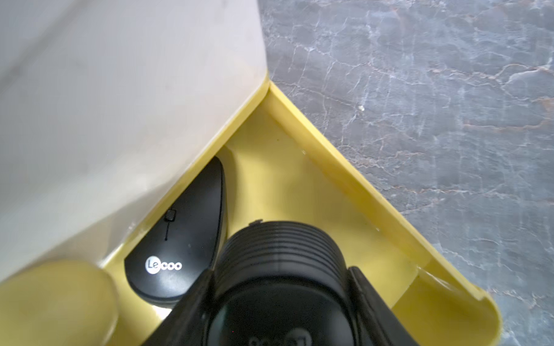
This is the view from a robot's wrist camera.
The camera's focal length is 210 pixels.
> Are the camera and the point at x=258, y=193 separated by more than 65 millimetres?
yep
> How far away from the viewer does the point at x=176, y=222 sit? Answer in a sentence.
The point at x=176, y=222 lies at roughly 12.3 centimetres from the camera.
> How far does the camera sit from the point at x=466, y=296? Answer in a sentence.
Along the camera's viewing axis, the point at x=466, y=296 is 10.4 centimetres out.
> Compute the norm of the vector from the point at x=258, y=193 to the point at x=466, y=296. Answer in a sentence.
The Euclidean distance from the point at x=258, y=193 to the point at x=466, y=296 measures 12.5 centimetres.
